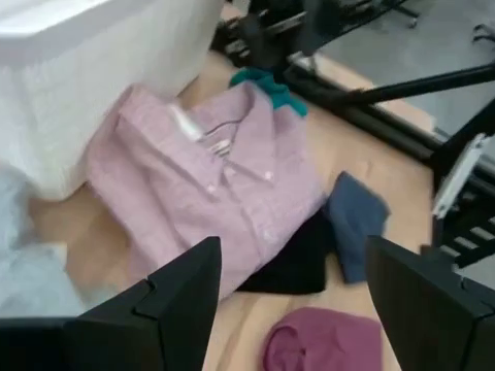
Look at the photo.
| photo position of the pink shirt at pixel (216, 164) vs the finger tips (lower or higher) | higher |
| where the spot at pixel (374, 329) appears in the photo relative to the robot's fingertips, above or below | below |
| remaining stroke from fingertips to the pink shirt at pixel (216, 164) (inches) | 9.9 |
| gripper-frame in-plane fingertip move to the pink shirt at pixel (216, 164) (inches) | 2.3 left, 1.7 down |
